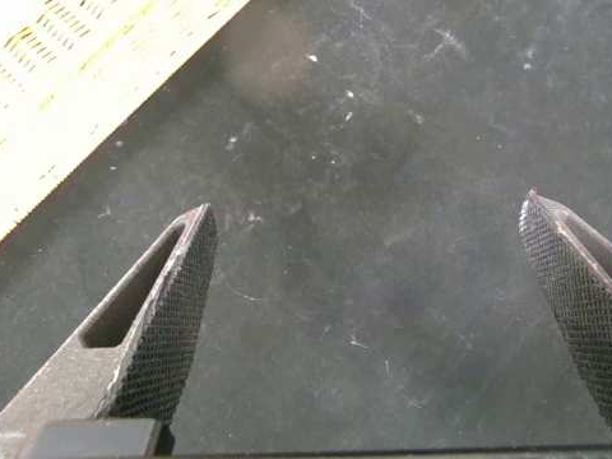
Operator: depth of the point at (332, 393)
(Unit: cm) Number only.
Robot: 25.5
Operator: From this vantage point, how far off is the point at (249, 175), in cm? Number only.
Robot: 27.9
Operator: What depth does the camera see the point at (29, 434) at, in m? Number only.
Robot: 0.063
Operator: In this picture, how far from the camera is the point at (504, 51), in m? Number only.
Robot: 0.278
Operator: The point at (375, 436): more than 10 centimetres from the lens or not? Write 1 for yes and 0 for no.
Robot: 1
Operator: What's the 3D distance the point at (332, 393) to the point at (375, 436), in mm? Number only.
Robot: 37
